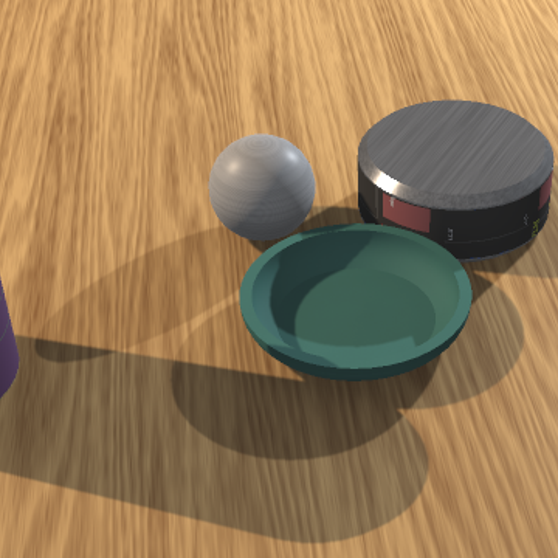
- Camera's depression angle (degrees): 38
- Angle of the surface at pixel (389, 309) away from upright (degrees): 90
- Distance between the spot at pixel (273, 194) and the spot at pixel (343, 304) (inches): 2.1
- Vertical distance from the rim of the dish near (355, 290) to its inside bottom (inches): 0.5
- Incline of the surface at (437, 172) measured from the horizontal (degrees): 0
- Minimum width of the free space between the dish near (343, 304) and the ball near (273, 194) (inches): 0.3
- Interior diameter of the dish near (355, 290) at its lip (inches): 3.2
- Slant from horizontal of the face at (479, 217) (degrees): 90
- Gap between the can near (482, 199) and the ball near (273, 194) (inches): 0.8
